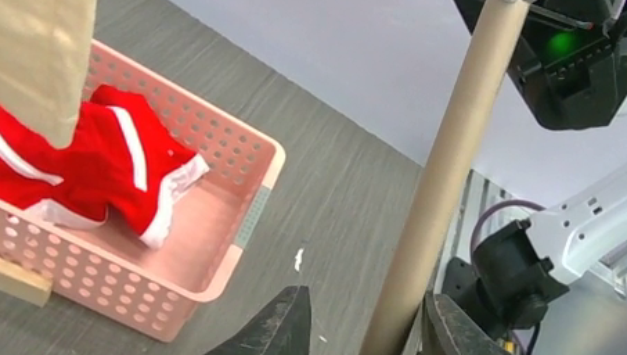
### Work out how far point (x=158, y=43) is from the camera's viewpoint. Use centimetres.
76 centimetres.

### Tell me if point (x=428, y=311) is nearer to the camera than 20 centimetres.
Yep.

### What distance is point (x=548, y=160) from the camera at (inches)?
33 inches.

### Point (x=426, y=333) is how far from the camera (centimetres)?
12 centimetres.

